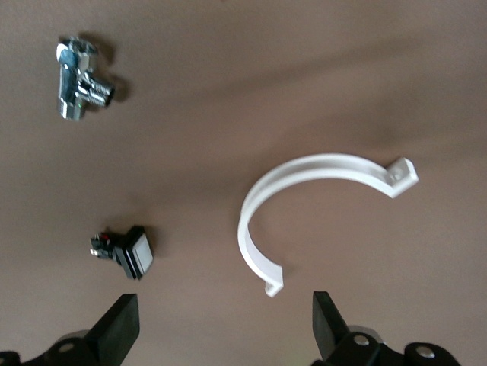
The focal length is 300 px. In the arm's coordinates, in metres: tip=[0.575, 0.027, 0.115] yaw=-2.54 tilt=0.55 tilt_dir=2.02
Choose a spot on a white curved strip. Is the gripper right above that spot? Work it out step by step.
White curved strip: pixel (391, 181)
Where the gripper would land: (246, 172)
Gap right in the image ≈ 0.120 m
Gap up in the image ≈ 0.007 m (measured parallel to the ground, though from here the point appears below the landing spot)
Image right, in the arm's axes = (cos(yaw), sin(yaw)) = (cos(-2.54), sin(-2.54)) = (-0.824, -0.566)
Image up, in the arm's axes = (-sin(yaw), cos(yaw)) = (0.566, -0.824)
Move = gap right × image right + gap up × image up = 0.120 × (-0.824, -0.566) + 0.007 × (0.566, -0.824) = (-0.095, -0.074) m
New position = tip + move = (0.575, 0.027) + (-0.095, -0.074) = (0.480, -0.047) m
Length of the move = √((-0.095)² + (-0.074)²) = 0.120 m
Lined up (within 0.02 m)? 0.120 ≥ 0.02, so no
